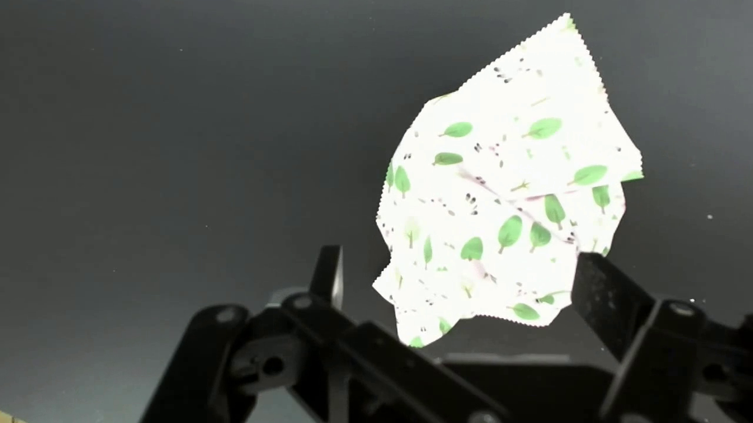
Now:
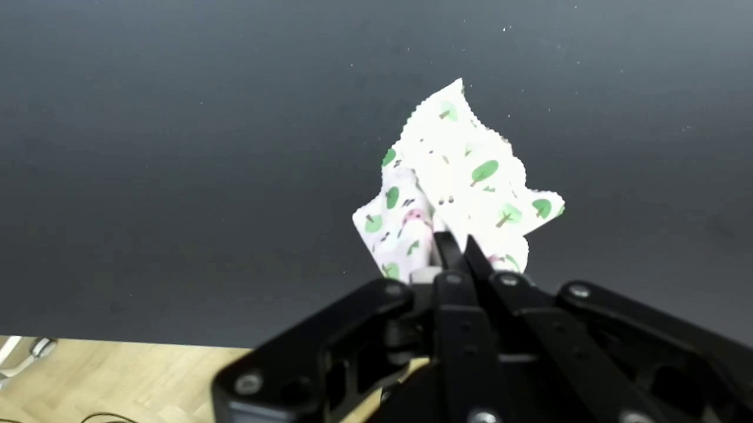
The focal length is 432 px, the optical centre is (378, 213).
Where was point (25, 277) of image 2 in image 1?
out of view
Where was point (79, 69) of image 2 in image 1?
[54, 126]
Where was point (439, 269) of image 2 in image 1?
moved
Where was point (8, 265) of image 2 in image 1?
out of view
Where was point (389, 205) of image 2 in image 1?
moved
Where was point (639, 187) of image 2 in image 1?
out of view
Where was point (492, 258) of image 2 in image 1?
moved
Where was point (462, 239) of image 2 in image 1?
moved
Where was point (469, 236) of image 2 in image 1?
moved
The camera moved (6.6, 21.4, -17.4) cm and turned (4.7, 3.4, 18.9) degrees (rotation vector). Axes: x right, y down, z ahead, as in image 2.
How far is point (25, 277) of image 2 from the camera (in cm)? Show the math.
In image 1: out of view, so can't triangulate
Depth ≈ 58.7 cm
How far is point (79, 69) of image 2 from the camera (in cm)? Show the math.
In image 1: (54, 126)
Lens distortion: small
Without the rotation = (54, 126) rotated by (-4.7, -3.4, -18.9) degrees = (8, 277)
Disparity in y = 277 - 69 = 208 px
Pixels from centre = 277 - 213 = 64 px
Depth = (focal length * move down - pixels from centre * move ahead) / disparity = (432 * 21.4 - 64 * (-17.4)) / 208 = (9244.8 - (-1113.6)) / 208 = 10358.4 / 208 = 49.8 cm
